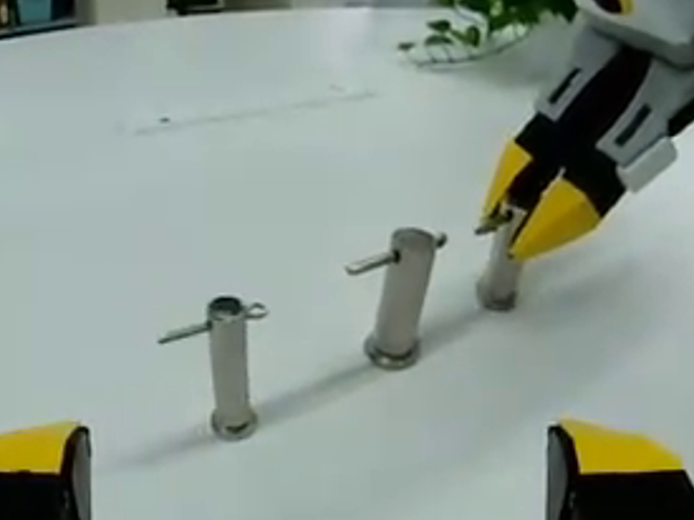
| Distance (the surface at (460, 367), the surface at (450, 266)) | 8 centimetres |
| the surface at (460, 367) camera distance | 25 centimetres |
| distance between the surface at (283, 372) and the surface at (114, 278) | 11 centimetres |
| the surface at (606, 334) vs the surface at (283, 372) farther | the surface at (606, 334) |
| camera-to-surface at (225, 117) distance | 50 centimetres |
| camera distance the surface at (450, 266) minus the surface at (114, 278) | 5 centimetres |
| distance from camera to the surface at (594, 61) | 24 centimetres |
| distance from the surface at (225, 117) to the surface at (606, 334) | 39 centimetres |
